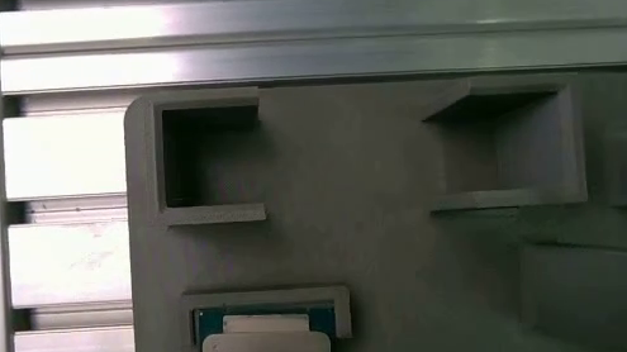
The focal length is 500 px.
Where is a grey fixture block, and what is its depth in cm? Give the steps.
Pixel: (508, 131)
Edge pixels: (441, 146), (582, 136)
Size in the image = sqrt((582 - 441)**2 + (146 - 136)**2) = 141 px
True size ~ 4.7 cm
Depth = focal length * true size / size in the image = 500 * 4.7 / 141 = 16.7 cm
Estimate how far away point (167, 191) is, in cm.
14.6
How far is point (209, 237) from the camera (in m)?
0.182
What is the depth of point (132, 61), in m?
0.188
